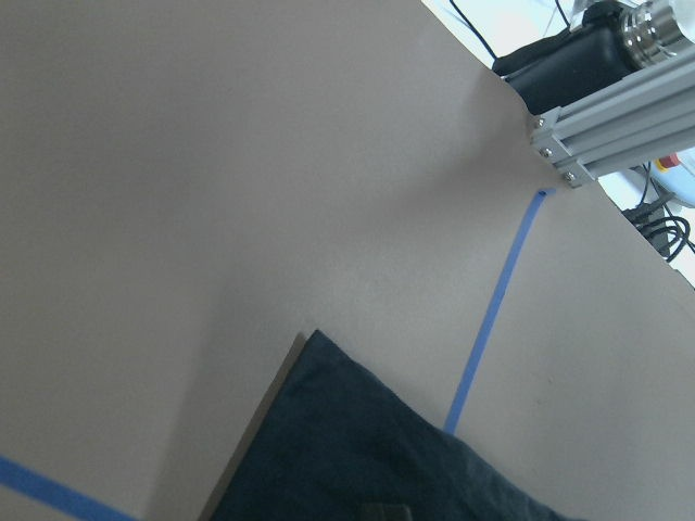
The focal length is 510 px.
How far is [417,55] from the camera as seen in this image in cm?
38.9

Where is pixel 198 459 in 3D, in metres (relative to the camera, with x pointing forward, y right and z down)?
(0.266, -0.079, 0.104)

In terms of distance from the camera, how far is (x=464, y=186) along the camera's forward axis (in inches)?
15.50

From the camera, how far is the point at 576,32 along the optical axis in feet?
1.339

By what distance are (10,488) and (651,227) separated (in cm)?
66.6

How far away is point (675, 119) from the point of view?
1.157 feet

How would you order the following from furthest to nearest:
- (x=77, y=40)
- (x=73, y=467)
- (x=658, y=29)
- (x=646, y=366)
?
(x=646, y=366), (x=658, y=29), (x=77, y=40), (x=73, y=467)

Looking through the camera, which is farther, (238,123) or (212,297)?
(238,123)

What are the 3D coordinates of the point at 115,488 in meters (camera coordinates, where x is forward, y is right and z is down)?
(0.246, -0.114, 0.110)

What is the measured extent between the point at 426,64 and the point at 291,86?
0.122 metres

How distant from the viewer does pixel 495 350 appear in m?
0.383

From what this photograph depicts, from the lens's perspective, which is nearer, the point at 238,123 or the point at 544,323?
the point at 238,123

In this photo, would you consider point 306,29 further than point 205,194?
Yes

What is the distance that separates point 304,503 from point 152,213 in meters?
0.182

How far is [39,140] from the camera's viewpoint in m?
0.253

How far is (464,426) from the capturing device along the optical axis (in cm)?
35.5

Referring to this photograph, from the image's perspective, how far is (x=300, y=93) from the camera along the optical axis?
13.09 inches

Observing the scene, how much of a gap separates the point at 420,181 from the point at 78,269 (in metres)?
0.232

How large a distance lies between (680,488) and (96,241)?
21.34 inches

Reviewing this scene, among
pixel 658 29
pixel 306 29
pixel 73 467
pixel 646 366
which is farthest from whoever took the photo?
pixel 646 366

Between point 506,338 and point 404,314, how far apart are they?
98mm

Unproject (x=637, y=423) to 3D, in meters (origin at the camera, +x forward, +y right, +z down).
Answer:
(0.457, 0.263, 0.146)

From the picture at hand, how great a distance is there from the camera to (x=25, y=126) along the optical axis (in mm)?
251
